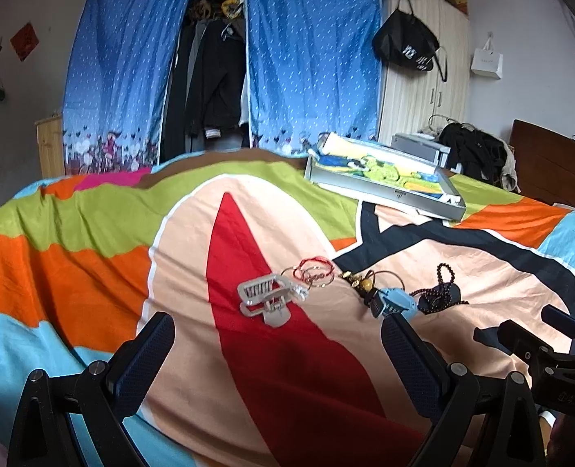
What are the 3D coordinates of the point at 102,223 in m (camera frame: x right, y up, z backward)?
(-0.314, 0.020, -0.342)

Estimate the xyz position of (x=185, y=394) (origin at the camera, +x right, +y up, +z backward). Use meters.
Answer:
(-0.077, -0.123, -0.152)

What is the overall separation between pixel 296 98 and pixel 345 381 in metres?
1.162

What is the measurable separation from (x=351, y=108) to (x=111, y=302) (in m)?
1.188

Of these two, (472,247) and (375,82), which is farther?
(375,82)

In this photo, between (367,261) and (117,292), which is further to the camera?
(367,261)

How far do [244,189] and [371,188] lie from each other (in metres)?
0.237

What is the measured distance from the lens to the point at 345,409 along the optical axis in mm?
150

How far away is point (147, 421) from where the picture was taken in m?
0.122

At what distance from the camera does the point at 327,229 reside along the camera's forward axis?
0.406 m

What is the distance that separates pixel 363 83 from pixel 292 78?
1.111 feet

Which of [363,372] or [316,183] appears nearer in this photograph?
[363,372]

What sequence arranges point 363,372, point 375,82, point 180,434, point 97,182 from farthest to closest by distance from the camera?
point 375,82, point 97,182, point 363,372, point 180,434

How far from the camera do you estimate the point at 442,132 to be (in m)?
1.024

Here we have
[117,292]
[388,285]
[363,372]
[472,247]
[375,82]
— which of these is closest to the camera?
[363,372]

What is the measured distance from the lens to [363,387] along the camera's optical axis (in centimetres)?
17.4

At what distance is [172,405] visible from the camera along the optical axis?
140 mm

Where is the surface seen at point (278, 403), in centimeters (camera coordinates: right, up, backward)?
(-0.6, -12.4, -15.4)

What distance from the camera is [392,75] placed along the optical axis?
1.074m

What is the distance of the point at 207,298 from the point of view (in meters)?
0.279

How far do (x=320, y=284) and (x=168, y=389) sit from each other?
238mm

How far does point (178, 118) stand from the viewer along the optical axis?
0.986m

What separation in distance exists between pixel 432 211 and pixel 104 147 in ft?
4.390
